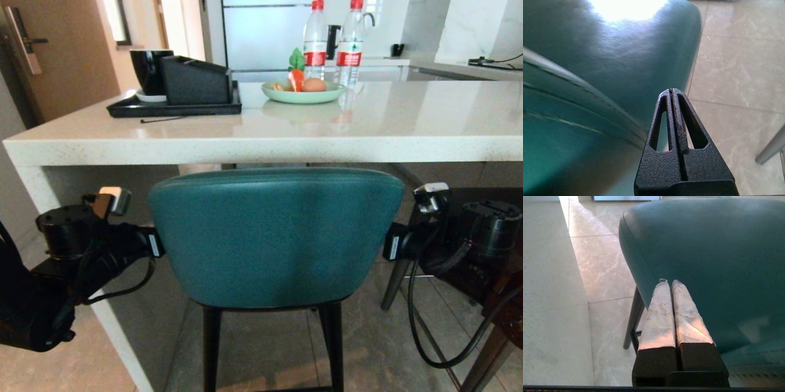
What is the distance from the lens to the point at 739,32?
4.373ft

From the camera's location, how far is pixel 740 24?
138.9cm

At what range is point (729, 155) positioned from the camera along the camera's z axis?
0.767 m

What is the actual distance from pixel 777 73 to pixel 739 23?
0.550 m

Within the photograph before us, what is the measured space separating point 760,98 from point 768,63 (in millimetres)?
302

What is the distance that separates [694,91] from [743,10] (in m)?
0.991

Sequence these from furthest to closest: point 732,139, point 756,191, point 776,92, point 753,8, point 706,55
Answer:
1. point 753,8
2. point 706,55
3. point 776,92
4. point 732,139
5. point 756,191

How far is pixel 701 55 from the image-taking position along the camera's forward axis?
1199mm

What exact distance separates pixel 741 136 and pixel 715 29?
34.61 inches

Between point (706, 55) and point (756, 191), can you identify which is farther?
point (706, 55)

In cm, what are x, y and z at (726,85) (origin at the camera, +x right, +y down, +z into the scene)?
(40.0, -6.8, 101.9)

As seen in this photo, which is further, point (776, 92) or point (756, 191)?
point (776, 92)

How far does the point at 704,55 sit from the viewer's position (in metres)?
1.194

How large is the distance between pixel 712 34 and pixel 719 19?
0.216 meters

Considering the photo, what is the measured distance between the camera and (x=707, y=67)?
1125 millimetres

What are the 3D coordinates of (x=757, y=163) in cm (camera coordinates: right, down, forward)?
(41.9, 26.6, 73.6)

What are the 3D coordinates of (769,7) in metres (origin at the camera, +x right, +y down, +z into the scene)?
(0.951, -0.744, 1.505)

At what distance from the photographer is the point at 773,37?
1258 mm

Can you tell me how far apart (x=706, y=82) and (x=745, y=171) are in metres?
0.508

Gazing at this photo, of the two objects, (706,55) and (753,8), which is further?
(753,8)

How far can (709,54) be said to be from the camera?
47.20 inches

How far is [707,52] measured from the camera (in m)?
1.218

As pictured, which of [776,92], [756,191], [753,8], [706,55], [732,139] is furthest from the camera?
[753,8]
